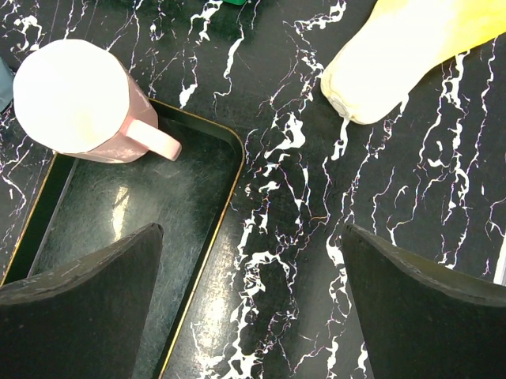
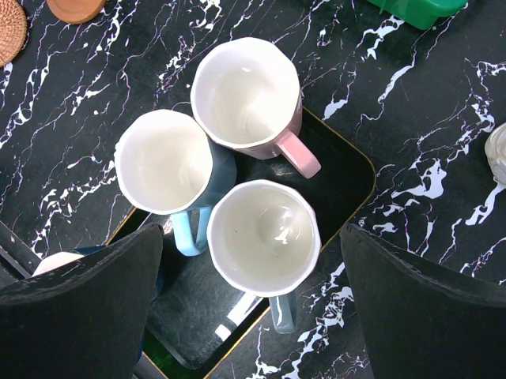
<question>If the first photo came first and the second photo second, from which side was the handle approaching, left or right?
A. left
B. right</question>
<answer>A.</answer>
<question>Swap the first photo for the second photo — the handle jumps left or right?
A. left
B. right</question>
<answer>B.</answer>
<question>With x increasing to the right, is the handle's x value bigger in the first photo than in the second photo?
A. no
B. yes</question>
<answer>A.</answer>
